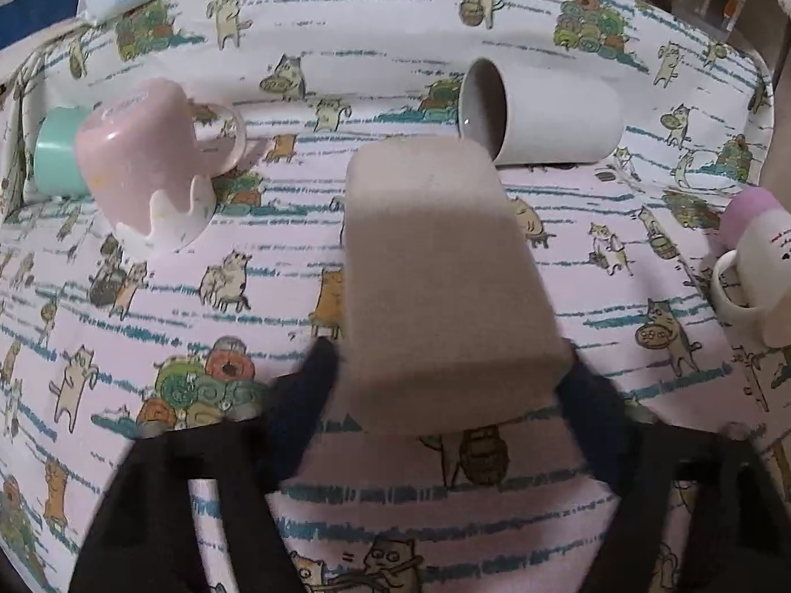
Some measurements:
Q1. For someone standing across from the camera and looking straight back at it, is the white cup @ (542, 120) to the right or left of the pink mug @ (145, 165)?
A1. left

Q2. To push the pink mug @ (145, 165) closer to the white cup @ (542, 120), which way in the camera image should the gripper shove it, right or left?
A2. right

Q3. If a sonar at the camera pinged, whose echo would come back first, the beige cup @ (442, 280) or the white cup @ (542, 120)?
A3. the beige cup

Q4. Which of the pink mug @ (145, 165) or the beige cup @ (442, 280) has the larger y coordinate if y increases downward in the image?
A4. the beige cup

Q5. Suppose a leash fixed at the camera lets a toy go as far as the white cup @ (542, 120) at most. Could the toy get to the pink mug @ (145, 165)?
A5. yes

